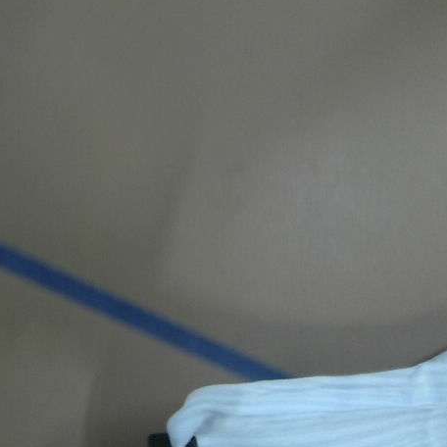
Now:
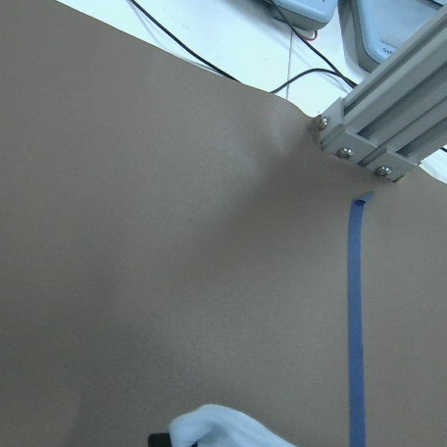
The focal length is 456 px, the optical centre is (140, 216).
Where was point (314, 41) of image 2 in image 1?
out of view
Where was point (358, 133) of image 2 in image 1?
out of view
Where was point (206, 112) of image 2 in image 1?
out of view
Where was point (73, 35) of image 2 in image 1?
out of view
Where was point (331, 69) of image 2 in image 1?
out of view
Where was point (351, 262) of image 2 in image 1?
out of view
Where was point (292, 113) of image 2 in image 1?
out of view
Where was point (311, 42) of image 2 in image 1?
out of view
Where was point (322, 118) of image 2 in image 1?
out of view
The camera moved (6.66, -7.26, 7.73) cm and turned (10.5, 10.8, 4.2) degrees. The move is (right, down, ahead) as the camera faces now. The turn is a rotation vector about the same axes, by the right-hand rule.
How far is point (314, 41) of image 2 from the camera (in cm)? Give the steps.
Match in image 1: out of view, so can't triangulate
Depth by eye ≈ 57.6 cm
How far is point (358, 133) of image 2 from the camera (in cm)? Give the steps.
Match in image 1: out of view, so can't triangulate
Depth by eye ≈ 30.1 cm
